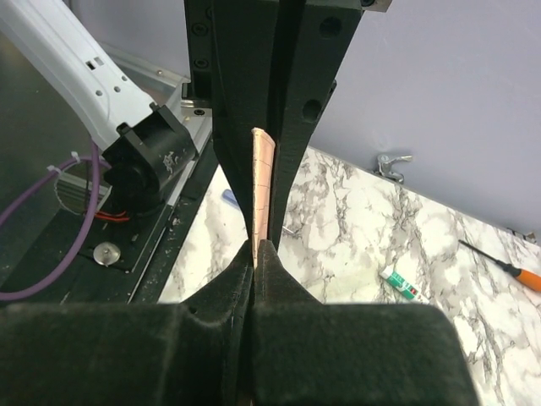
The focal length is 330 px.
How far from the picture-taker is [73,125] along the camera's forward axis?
1.577ft

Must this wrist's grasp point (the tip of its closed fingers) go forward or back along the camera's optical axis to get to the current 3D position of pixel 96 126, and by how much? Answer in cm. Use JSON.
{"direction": "forward", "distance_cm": 18.1}

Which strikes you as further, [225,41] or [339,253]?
[339,253]

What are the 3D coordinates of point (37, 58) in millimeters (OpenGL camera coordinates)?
(-220, 137, -305)

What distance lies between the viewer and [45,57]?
0.302 m

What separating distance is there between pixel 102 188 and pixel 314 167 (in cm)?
35.1

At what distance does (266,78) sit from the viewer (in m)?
0.124

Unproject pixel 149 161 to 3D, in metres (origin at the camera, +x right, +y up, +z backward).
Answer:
(-0.124, 0.044, -0.332)

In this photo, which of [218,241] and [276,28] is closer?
[276,28]

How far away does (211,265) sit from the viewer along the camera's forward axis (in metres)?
0.439

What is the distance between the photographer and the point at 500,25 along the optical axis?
461mm

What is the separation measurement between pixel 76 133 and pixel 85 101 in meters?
0.186

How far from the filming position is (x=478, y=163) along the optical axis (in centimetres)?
64.4

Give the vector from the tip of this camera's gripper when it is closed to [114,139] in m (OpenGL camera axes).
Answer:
(-0.154, 0.085, -0.183)

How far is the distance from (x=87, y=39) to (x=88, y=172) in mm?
189

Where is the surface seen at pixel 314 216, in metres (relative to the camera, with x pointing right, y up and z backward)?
(0.067, -0.018, -0.545)

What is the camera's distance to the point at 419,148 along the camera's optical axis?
64.5cm

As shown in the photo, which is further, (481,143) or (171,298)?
(481,143)

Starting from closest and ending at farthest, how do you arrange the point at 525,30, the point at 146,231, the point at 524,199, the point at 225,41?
the point at 225,41
the point at 146,231
the point at 525,30
the point at 524,199

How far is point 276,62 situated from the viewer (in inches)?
4.96

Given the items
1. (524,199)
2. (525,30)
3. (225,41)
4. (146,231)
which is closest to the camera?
(225,41)

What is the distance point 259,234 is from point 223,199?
37.8 centimetres

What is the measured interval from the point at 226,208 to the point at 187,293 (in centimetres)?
14.2

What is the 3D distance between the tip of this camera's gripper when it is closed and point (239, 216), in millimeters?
351

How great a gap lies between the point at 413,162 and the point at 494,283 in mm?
269

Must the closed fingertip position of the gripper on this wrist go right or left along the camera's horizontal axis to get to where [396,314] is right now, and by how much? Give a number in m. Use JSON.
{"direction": "right", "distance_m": 0.018}

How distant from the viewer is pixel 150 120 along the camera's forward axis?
344mm
